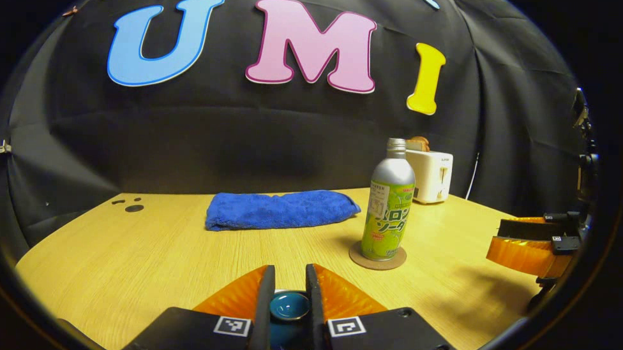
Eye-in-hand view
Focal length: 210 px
### Assess if the white toaster seen at x=432, y=175 is at a larger distance from the camera than the blue towel seen at x=278, y=209.
yep

### I'm checking: the round coaster seen at x=378, y=264 further than 0.6 m from the camera?
nope

### The blue teacup lid seen at x=289, y=308 is how far from the camera in m?
0.092 m

### What's the length of the vector from the round coaster seen at x=378, y=264 to the blue towel seen at x=278, y=209 in m?
0.242 m

### At what distance from the camera does the spot at pixel x=217, y=46 appear in m?
0.370 m

